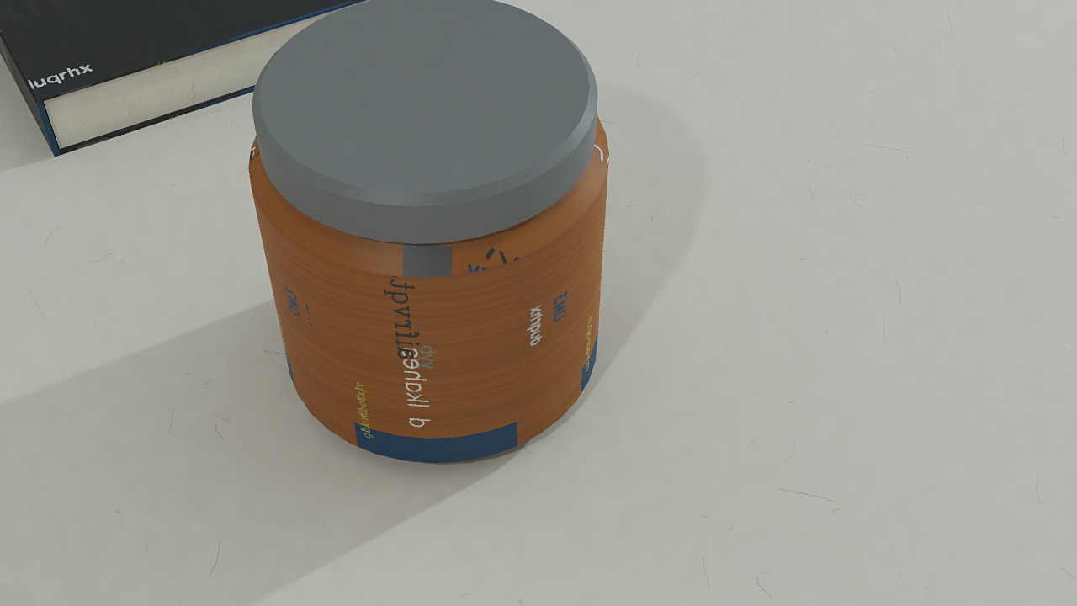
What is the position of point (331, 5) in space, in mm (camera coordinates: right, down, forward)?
(-73, -105, 446)

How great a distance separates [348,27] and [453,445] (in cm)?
10.8

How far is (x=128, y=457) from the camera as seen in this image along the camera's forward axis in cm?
33.9

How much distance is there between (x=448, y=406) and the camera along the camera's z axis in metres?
0.315

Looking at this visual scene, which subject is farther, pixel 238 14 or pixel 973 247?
pixel 238 14

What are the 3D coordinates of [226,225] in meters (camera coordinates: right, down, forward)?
(-0.099, -0.024, 0.402)

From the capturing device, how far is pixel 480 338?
29.9cm

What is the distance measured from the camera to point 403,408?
1.036ft

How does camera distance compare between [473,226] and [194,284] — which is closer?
[473,226]

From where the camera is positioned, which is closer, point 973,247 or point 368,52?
point 368,52

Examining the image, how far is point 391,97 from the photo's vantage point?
0.964 ft

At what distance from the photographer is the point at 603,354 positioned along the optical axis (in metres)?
0.366

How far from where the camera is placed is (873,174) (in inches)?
16.59

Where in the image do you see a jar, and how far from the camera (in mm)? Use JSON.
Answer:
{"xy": [432, 222], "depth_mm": 275}

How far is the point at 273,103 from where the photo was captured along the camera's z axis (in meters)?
0.292

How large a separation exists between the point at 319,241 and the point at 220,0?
19.7 centimetres

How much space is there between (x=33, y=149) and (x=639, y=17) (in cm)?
22.3

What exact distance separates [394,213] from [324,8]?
0.644ft
